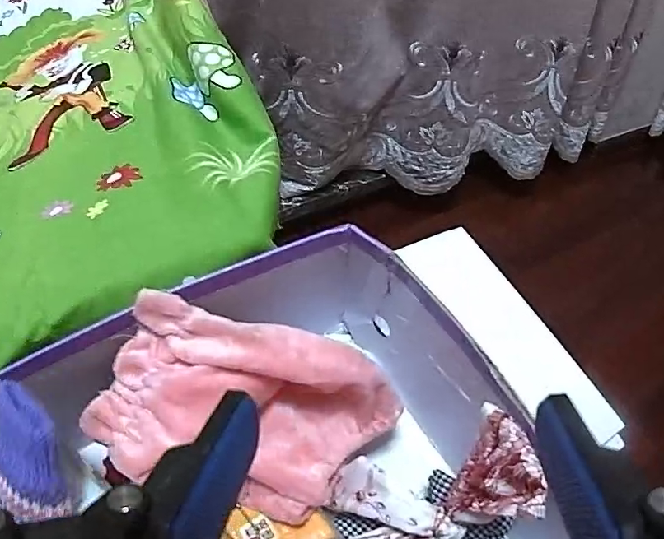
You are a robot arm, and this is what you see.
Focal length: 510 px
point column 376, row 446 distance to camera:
33 centimeters.
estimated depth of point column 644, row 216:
119 centimeters.
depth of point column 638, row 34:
96 centimeters.
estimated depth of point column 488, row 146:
109 centimeters.
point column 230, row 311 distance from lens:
30 centimeters.
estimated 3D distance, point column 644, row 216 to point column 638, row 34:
50 centimeters.
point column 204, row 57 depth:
39 centimeters.
